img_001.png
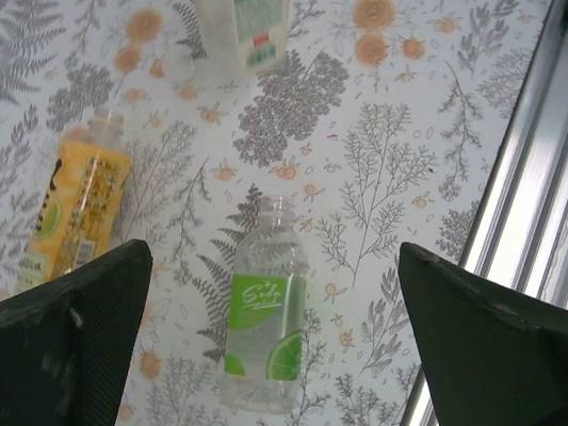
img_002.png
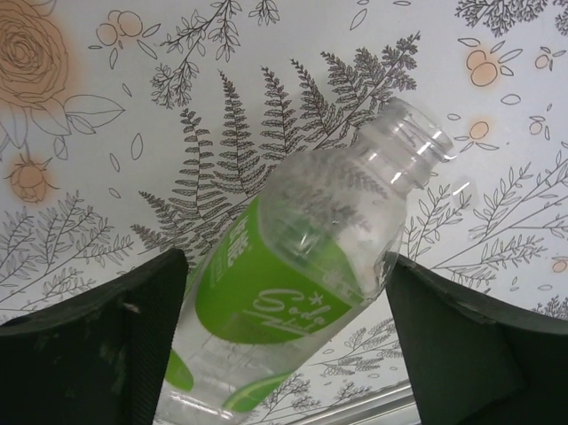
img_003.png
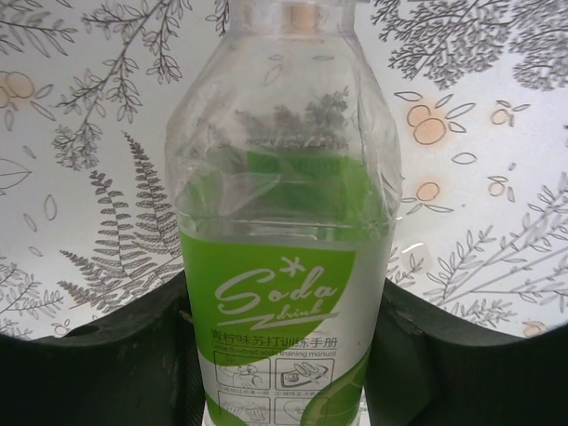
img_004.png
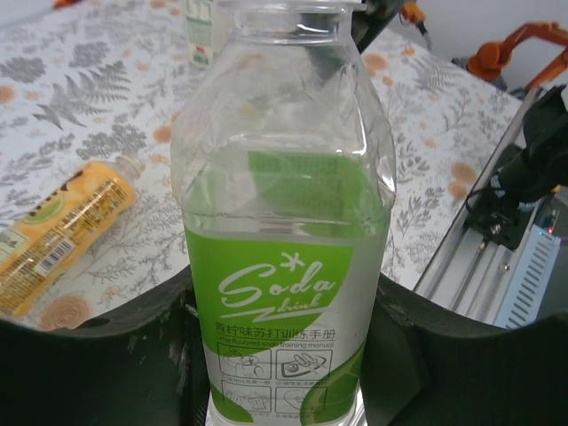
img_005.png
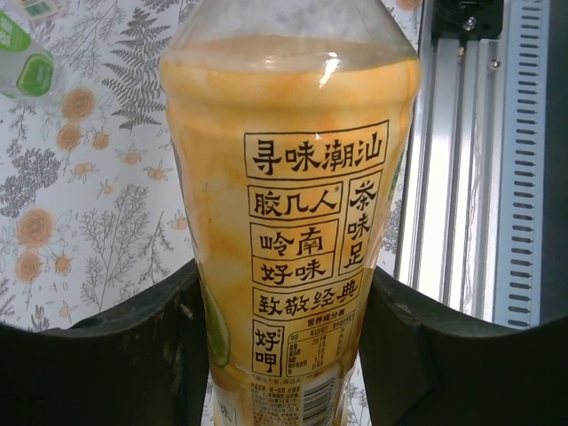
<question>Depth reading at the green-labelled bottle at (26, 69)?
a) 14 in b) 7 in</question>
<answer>a) 14 in</answer>
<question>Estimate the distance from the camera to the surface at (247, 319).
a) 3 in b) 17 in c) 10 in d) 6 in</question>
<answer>a) 3 in</answer>
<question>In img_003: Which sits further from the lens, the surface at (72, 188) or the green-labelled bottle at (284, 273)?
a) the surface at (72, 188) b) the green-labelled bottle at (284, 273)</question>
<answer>a) the surface at (72, 188)</answer>
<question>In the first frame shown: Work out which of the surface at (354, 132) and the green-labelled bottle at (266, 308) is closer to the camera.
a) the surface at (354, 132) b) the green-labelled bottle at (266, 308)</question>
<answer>b) the green-labelled bottle at (266, 308)</answer>
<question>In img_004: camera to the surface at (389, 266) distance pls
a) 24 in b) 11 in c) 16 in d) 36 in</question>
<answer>c) 16 in</answer>
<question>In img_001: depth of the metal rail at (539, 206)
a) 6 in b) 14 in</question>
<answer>b) 14 in</answer>
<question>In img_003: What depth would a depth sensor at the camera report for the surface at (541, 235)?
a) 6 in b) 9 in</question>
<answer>a) 6 in</answer>
